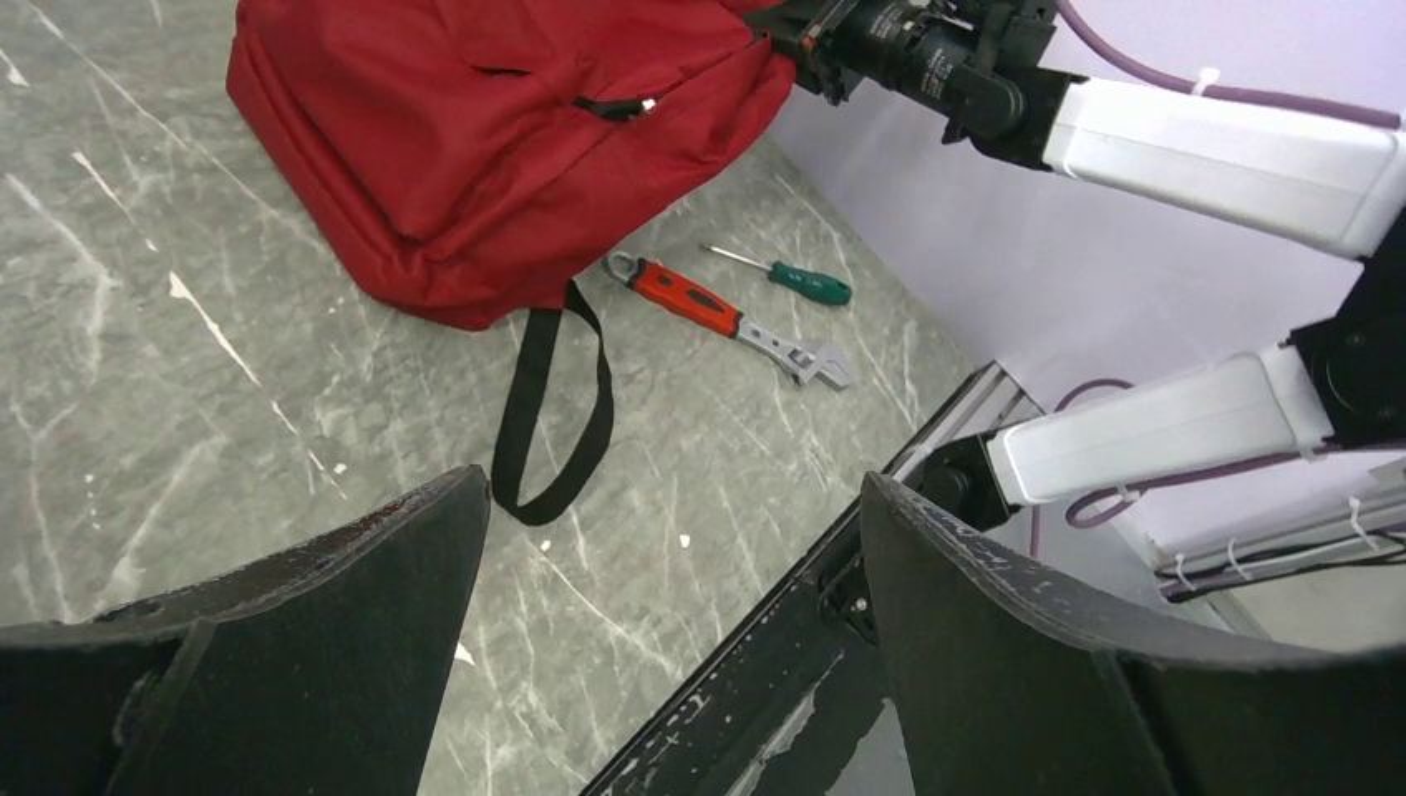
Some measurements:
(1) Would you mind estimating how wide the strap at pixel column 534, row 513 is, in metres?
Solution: 0.081
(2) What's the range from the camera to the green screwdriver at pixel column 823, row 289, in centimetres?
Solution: 71.5
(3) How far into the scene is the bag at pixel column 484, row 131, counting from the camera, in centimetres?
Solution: 43.8
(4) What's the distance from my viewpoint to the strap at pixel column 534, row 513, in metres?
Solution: 0.503
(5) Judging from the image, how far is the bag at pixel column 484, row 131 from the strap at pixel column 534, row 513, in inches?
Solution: 10.0
